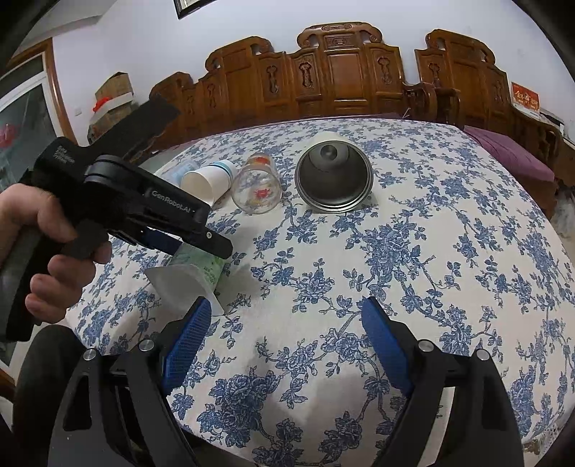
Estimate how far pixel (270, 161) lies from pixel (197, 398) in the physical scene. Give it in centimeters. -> Approximately 30.5 cm
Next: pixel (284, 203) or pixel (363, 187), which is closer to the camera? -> Pixel (363, 187)
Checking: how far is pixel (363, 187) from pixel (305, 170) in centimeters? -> Approximately 7.4 cm
